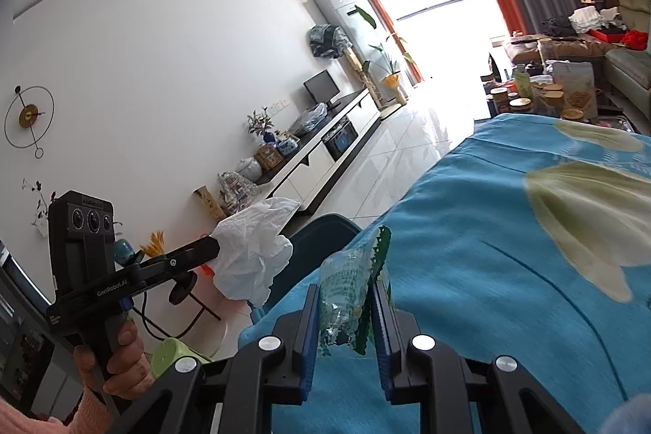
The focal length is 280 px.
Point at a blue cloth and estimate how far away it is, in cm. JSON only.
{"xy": [484, 279], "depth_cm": 17.0}
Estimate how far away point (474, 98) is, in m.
2.224
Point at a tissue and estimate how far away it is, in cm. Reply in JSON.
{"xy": [252, 249], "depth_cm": 25.5}
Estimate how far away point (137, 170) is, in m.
1.352
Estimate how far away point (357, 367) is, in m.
0.167
